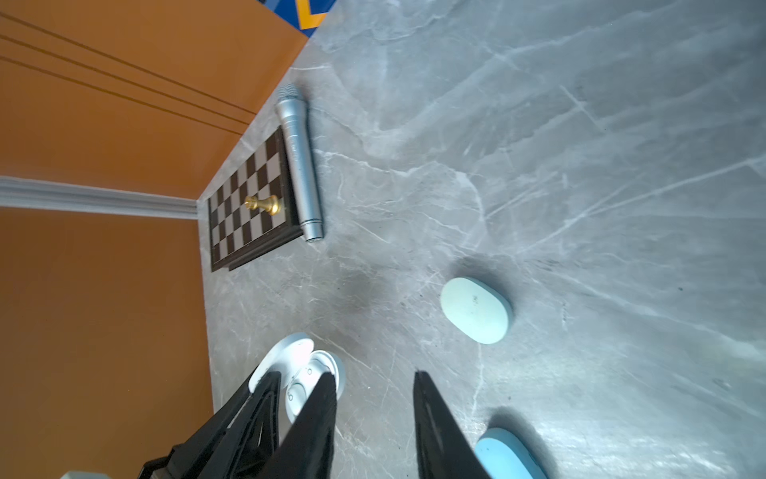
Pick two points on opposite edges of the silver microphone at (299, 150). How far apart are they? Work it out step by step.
Actual size ~ 22.6 cm
Edges: (286, 85), (318, 239)
Size in pixels = sqrt((318 - 286)**2 + (239 - 85)**2) = 157 px
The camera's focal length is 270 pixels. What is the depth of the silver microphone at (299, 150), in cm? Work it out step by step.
Distance = focal length * actual size / size in pixels = 270 * 22.6 / 157 = 38.9 cm
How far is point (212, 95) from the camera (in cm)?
52.3
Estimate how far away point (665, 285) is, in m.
0.17
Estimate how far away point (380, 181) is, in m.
0.33
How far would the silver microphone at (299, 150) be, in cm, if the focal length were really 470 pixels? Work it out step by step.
Distance = focal length * actual size / size in pixels = 470 * 22.6 / 157 = 67.7 cm
